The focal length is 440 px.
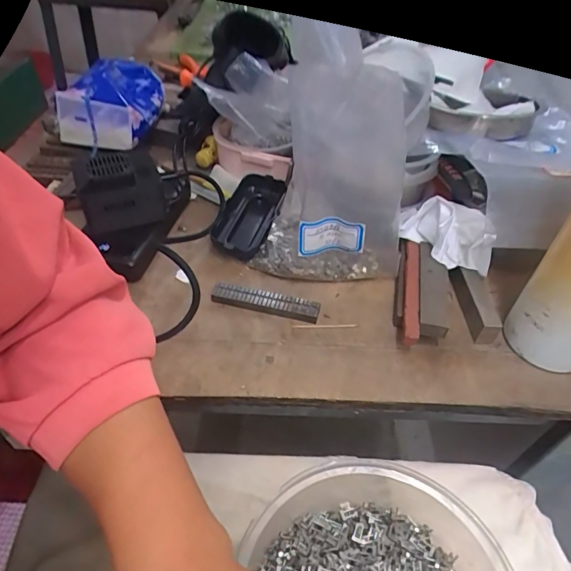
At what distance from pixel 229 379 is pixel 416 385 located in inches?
5.90

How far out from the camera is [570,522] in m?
0.42

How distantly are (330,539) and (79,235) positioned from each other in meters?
0.24

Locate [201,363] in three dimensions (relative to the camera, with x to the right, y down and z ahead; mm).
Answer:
(-68, 63, 355)

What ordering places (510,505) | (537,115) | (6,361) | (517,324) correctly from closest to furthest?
(6,361) → (510,505) → (517,324) → (537,115)

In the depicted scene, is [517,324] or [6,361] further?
[517,324]

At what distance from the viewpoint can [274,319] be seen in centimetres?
39.5

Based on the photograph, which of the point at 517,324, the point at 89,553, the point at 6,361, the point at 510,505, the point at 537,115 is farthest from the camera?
the point at 537,115

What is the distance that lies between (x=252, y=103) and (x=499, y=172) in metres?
0.26

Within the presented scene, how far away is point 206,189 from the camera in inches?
20.14

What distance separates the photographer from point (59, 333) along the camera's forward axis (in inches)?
9.48

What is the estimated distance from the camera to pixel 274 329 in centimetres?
38.6

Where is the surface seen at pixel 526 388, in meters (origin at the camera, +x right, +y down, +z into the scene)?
(0.193, 0.082, 0.350)

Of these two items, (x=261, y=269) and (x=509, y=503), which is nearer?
(x=509, y=503)

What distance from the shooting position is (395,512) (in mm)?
270

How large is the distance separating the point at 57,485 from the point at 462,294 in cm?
36.8

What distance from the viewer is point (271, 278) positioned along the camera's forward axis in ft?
1.41

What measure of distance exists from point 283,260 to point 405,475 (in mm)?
221

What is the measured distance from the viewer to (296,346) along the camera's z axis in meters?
0.38

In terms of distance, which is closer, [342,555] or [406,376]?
[342,555]

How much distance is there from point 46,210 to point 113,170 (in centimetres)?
16.5

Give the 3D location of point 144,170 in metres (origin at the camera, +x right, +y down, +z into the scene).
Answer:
(-0.133, -0.108, 0.413)

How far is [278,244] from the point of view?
1.389 feet
